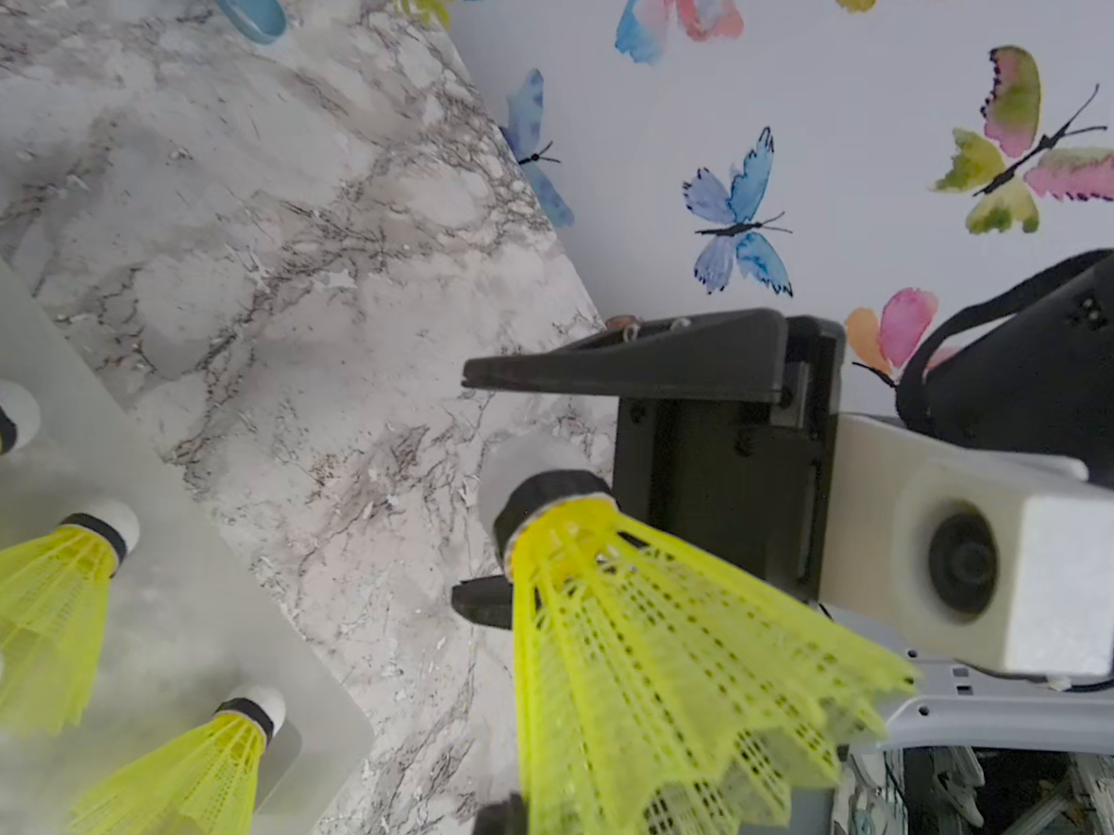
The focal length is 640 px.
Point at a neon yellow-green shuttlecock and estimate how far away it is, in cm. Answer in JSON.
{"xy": [161, 824], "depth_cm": 22.4}
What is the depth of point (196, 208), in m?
0.34
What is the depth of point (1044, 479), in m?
0.11
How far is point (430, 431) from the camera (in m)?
0.42
